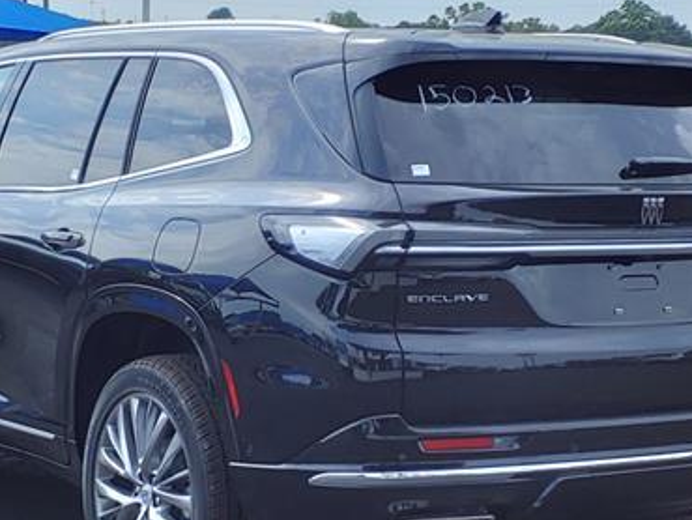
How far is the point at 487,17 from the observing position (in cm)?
505

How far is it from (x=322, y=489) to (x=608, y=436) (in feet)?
2.53

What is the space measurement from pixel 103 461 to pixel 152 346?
1.25 feet

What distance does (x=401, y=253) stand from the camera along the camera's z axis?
4324 mm

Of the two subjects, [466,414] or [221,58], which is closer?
[466,414]

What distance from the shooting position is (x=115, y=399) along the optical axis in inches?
202

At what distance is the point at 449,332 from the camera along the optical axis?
4370mm

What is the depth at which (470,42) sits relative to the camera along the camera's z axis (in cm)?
475

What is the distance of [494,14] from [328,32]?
499 mm

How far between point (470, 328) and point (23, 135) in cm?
221

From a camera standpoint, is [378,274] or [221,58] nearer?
[378,274]

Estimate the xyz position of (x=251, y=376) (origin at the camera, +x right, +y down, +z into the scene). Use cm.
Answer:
(-25, 31, 453)

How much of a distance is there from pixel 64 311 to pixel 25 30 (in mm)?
25210

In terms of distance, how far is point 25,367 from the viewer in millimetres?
5660

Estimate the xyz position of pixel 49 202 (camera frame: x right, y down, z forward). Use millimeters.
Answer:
(-973, -188, 5586)

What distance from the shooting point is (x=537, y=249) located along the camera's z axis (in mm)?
4459

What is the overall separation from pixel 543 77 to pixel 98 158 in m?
1.52

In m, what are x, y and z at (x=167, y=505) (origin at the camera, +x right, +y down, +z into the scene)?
(-0.52, 0.72, 4.96)

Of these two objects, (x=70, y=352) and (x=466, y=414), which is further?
(x=70, y=352)

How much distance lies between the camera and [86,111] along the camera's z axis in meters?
5.69

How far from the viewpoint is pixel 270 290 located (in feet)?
14.8
